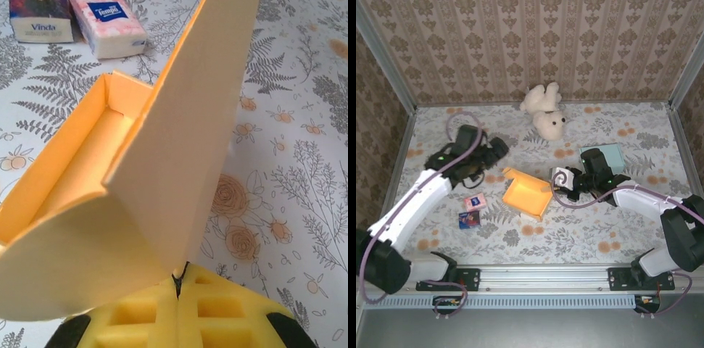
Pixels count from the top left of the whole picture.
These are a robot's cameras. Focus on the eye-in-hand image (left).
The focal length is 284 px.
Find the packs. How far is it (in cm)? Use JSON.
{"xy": [108, 25], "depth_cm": 26.7}
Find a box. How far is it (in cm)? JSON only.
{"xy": [71, 182], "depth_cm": 20.0}
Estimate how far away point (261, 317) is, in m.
0.061
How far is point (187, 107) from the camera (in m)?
0.075
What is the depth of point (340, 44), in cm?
41.4
